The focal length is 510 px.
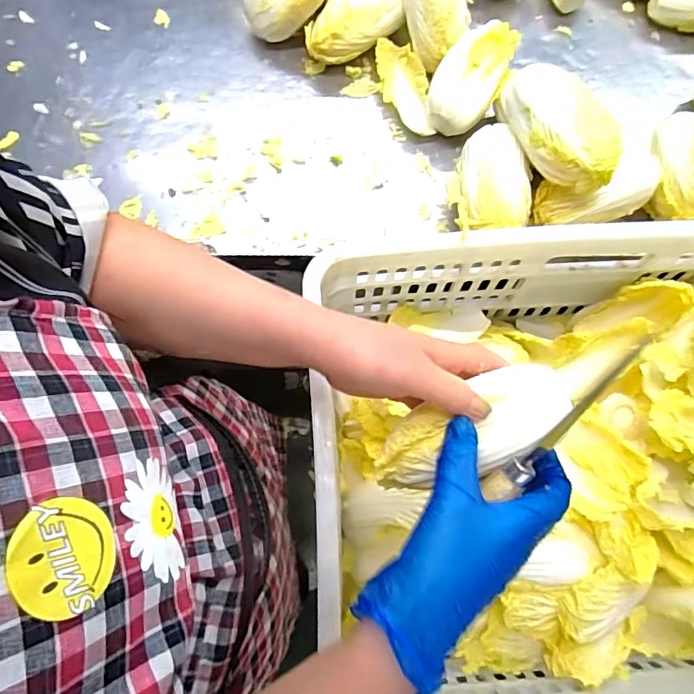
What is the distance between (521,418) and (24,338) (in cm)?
27.7

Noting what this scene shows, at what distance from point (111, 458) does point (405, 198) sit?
49.0 cm

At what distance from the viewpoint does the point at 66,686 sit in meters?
0.17

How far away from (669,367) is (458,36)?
1.453 feet

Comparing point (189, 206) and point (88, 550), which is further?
point (189, 206)

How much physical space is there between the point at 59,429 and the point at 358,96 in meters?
0.58

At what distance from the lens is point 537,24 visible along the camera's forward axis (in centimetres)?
69.5

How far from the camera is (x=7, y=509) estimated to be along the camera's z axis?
0.547ft

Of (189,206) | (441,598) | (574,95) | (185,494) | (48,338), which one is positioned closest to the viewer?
(48,338)

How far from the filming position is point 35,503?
0.17 m

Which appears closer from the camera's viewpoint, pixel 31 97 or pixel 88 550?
pixel 88 550

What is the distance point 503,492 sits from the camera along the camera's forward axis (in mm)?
316

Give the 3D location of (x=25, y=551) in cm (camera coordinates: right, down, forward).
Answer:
(-10.5, 6.7, 16.7)

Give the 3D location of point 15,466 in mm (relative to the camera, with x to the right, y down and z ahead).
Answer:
(-112, 41, 173)

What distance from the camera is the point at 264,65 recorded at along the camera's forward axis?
65.9cm

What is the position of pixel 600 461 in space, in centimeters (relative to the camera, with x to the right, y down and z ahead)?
(26.5, 12.0, 53.3)

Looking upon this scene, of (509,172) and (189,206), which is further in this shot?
(189,206)

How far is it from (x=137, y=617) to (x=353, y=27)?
2.105ft

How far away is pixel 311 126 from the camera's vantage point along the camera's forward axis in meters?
0.63

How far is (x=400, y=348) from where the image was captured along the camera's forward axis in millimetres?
323

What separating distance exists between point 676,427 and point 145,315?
516mm

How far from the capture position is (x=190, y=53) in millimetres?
658

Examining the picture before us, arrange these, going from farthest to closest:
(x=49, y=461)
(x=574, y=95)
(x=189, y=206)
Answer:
(x=189, y=206), (x=574, y=95), (x=49, y=461)
